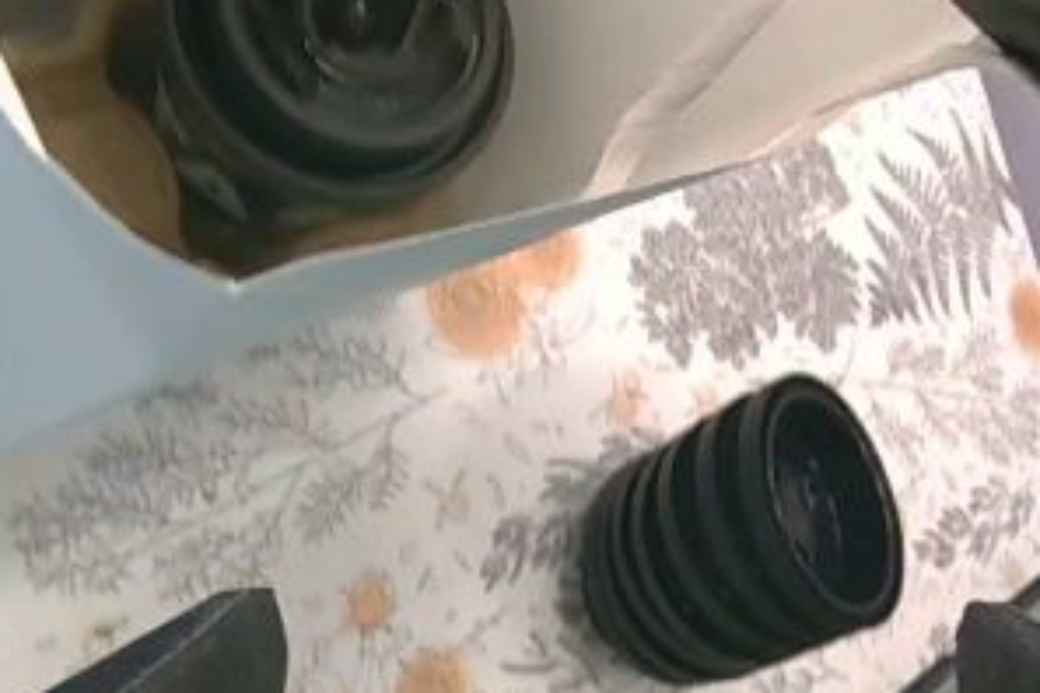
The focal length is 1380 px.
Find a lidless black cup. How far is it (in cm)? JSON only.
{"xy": [744, 544], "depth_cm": 43.8}
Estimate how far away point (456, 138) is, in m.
0.345
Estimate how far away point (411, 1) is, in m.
0.334
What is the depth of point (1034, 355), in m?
0.739
